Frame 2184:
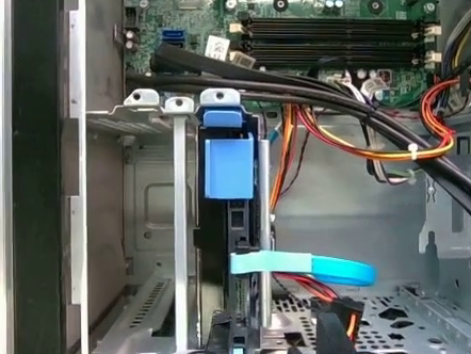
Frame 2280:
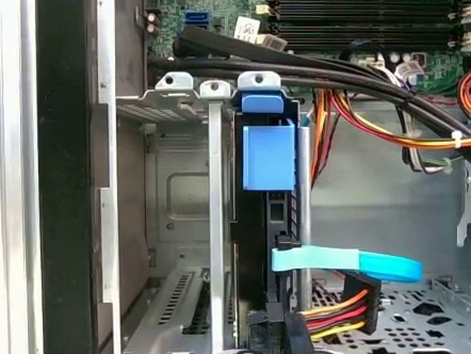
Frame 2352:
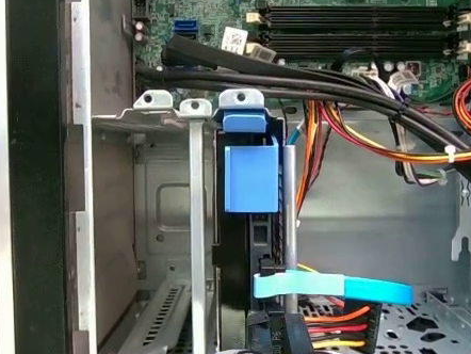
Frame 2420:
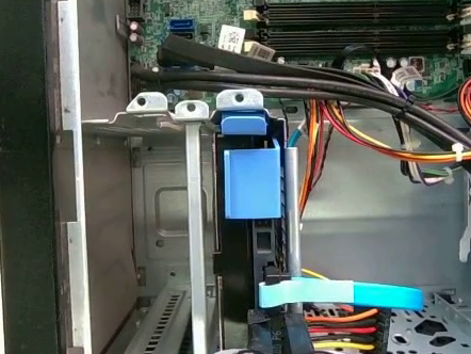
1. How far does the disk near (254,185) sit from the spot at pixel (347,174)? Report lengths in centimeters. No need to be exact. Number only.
18
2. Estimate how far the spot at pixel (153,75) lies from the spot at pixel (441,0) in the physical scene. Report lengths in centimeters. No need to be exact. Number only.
20
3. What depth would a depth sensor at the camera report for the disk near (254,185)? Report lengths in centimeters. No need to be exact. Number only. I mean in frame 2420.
16
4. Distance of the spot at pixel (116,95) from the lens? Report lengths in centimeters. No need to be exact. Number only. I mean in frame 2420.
27
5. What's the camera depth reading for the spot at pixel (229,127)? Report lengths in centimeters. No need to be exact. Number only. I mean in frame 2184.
19
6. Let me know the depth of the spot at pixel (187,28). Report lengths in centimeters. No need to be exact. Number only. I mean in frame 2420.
29
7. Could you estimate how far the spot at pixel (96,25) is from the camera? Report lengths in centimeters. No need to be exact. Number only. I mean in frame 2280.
16
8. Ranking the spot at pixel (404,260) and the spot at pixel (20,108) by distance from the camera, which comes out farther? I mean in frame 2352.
spot at pixel (404,260)
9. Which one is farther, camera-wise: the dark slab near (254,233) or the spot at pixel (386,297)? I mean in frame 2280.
spot at pixel (386,297)
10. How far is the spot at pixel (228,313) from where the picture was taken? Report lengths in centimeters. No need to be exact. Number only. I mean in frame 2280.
18
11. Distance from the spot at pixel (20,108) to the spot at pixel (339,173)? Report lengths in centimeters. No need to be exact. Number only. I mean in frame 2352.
23
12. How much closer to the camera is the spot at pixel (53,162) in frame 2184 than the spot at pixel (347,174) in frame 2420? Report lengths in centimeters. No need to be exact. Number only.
15
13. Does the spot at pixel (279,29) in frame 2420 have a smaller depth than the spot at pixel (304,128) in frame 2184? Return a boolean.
True
